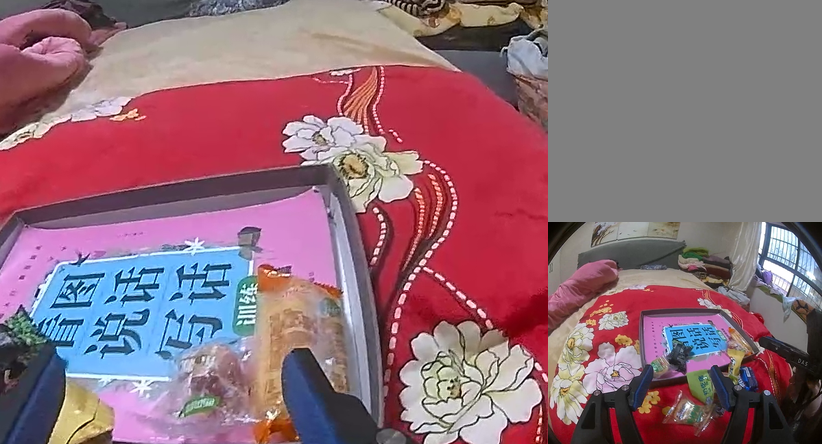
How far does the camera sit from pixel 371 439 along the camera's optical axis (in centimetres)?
8.0

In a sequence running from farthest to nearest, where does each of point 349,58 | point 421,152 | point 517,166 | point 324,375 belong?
point 349,58, point 421,152, point 517,166, point 324,375

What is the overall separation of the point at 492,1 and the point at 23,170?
5.437 ft

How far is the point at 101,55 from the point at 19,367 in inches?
53.11

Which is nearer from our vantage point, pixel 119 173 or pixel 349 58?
pixel 119 173

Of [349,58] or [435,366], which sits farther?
[349,58]

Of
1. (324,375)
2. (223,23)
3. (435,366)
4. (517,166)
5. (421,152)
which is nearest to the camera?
(324,375)

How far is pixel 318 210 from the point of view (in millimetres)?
316

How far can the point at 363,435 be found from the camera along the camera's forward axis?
3.22 inches

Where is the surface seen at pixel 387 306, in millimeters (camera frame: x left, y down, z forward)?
(-68, 48, 239)

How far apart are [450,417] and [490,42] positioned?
155.4cm

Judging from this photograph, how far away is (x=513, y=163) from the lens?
1.084 feet

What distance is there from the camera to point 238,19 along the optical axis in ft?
4.39

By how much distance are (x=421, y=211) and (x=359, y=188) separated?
0.202 feet

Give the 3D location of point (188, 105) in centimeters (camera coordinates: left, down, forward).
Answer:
(11.7, -16.9, 58.3)

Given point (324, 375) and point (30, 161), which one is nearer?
point (324, 375)

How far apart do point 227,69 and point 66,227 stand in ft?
1.67

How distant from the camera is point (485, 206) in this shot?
289mm

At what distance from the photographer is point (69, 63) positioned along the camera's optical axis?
96.6 cm

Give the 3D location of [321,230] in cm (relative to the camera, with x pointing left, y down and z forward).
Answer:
(-3.4, 0.6, 30.1)

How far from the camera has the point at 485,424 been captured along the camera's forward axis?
6.70 inches

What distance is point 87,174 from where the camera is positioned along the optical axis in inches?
17.80

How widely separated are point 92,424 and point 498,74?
1.59m
